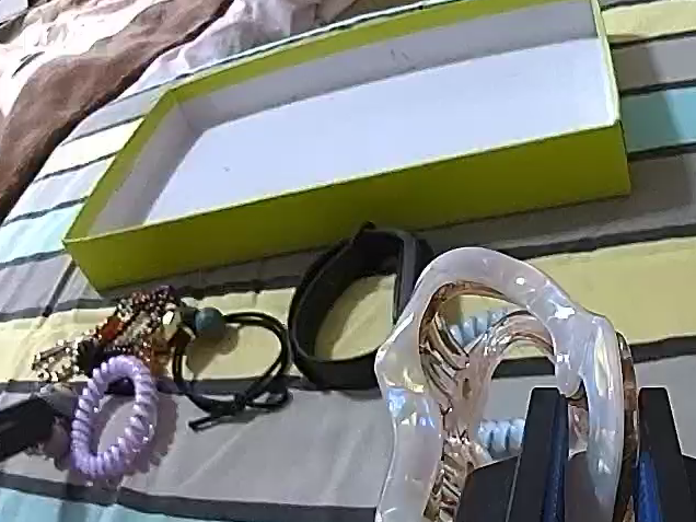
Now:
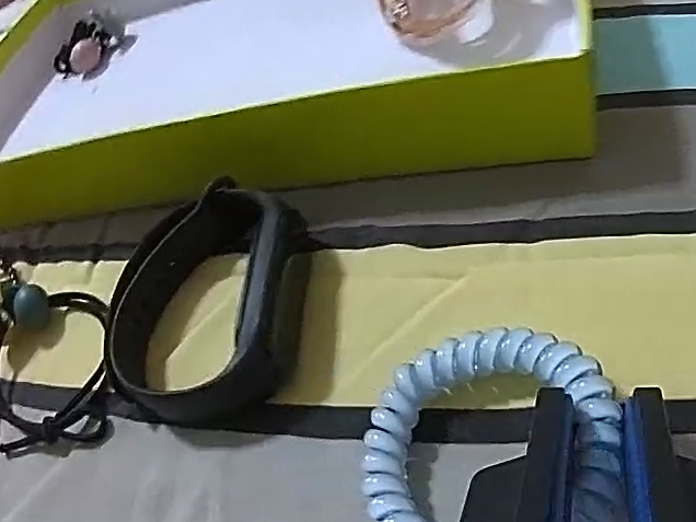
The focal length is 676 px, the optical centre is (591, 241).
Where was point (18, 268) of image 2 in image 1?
[185, 302]
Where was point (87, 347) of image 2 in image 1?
[262, 349]
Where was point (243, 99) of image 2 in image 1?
[362, 171]
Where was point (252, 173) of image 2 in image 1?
[385, 220]
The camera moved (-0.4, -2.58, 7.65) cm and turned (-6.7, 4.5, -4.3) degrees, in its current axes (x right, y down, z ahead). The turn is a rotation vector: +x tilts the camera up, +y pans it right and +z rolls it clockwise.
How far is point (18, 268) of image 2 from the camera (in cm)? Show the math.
Match in image 1: (185, 302)
Lens distortion: too large to triangulate
Depth ~ 16.9 cm
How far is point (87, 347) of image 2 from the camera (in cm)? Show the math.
Match in image 1: (262, 349)
Lens distortion: too large to triangulate
Depth ~ 15.0 cm
